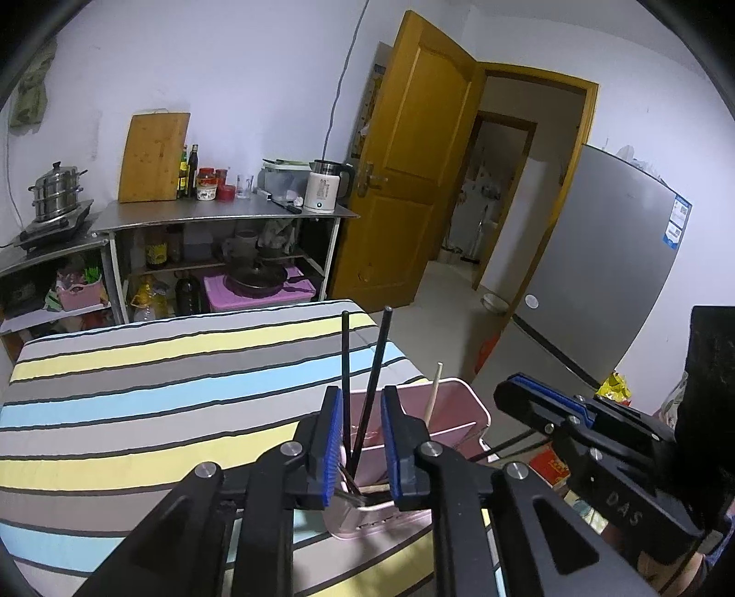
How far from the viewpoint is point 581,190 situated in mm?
700

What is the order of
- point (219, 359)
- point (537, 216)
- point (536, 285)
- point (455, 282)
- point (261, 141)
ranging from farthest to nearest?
1. point (455, 282)
2. point (537, 216)
3. point (261, 141)
4. point (536, 285)
5. point (219, 359)

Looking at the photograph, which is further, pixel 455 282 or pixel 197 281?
pixel 455 282

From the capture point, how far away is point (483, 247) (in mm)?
3626

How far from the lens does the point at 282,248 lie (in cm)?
148.9

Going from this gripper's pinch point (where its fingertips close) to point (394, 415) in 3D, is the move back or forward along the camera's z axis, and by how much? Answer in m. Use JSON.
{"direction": "back", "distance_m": 0.031}

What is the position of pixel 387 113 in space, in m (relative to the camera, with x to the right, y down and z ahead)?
(0.117, -1.047, 1.139)

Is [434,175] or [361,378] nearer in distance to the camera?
[361,378]

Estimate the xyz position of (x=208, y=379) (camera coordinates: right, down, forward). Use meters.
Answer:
(-0.225, 0.084, 0.359)

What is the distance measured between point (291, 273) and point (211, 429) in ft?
4.213

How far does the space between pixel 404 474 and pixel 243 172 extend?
1.571m

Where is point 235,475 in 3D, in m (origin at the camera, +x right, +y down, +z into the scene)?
(-0.037, 0.045, 0.067)

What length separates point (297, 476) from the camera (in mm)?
72

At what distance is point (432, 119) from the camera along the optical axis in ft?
4.266

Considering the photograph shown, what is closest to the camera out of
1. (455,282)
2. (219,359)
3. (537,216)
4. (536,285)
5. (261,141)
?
(219,359)

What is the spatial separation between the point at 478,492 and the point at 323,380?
375 millimetres

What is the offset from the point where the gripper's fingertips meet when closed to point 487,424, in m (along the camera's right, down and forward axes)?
(0.120, 0.066, 0.113)

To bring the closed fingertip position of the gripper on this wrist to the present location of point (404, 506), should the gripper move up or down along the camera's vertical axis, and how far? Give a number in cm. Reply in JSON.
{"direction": "down", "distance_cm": 1.8}

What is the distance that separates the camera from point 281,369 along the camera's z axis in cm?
41.8

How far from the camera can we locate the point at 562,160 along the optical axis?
6.103 feet

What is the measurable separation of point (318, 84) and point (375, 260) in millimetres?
1149

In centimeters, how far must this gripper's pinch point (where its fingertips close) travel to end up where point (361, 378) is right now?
32.0

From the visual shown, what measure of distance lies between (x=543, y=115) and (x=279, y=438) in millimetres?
3258

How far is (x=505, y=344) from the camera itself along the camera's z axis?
1.094 metres

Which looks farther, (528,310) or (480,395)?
(480,395)

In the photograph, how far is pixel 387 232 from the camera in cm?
164.4

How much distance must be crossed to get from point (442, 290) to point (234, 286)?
6.644 feet
